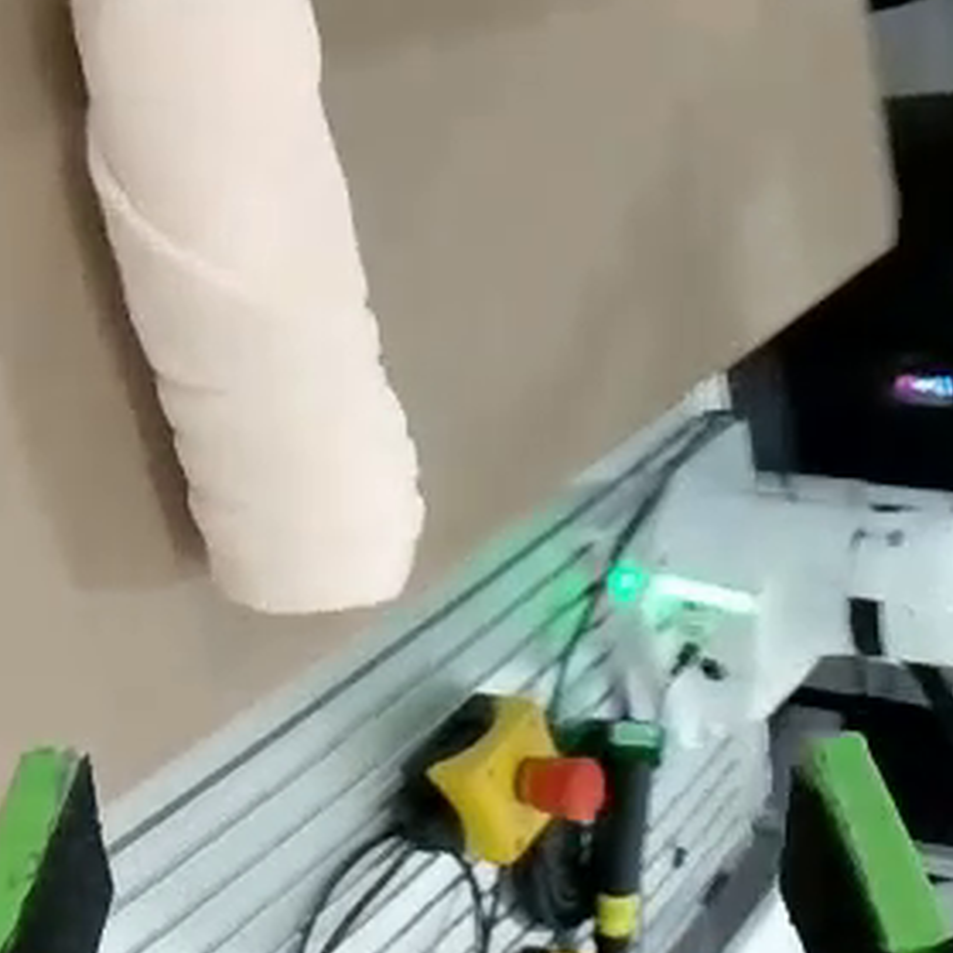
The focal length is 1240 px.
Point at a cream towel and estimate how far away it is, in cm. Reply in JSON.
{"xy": [244, 292], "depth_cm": 35.8}
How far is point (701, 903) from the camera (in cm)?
103.5
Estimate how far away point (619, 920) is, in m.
0.845
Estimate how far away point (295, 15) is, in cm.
35.2
